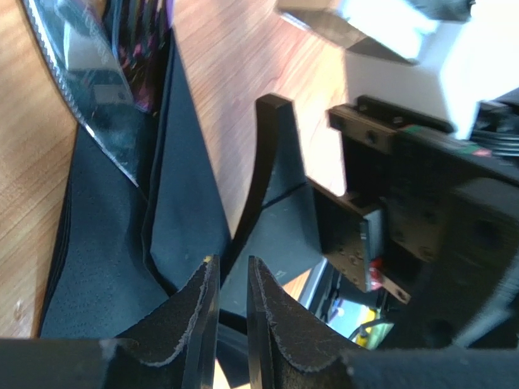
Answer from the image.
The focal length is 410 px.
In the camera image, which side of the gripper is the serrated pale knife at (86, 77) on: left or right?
left
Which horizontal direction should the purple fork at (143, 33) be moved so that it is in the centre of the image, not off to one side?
right
